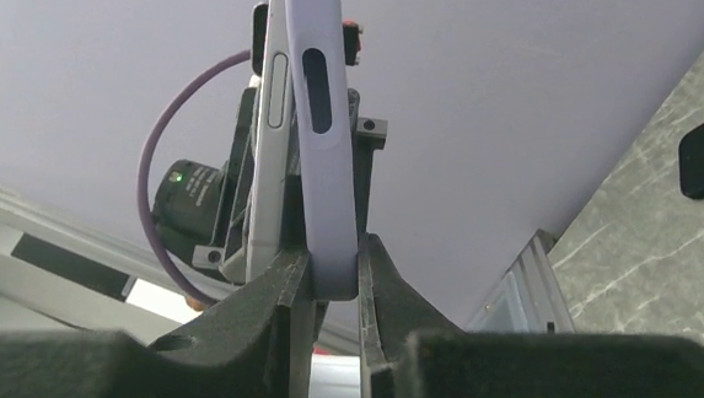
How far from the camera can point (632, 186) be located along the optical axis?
588 mm

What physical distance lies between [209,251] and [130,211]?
590 millimetres

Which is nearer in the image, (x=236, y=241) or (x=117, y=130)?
(x=236, y=241)

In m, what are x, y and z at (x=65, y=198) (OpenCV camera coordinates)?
(-0.421, -0.001, 0.786)

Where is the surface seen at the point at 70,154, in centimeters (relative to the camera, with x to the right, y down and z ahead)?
(-39.6, -6.3, 74.9)

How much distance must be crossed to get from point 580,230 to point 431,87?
25.3 centimetres

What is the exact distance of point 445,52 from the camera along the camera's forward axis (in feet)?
2.076

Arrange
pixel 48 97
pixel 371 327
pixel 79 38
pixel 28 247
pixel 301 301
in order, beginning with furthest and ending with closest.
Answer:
pixel 28 247 > pixel 48 97 > pixel 79 38 > pixel 301 301 > pixel 371 327

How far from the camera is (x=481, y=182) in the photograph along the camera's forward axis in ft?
2.337

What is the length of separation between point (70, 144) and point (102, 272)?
0.805 ft

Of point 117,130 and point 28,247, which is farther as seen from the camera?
point 28,247

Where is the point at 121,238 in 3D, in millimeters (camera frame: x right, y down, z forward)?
(-349, 60, 810)

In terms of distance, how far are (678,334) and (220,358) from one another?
0.490 meters

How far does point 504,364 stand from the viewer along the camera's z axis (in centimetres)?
3.3

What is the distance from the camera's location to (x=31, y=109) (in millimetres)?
722

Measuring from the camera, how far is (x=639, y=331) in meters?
0.493

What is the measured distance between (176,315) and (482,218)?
2.913m

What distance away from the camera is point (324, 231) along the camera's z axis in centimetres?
12.1

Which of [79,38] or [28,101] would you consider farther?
[28,101]

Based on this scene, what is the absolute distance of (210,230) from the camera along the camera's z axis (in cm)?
32.6

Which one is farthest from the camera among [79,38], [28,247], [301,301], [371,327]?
[28,247]

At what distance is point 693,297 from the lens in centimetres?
44.8

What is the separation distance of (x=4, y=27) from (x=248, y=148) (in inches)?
23.49
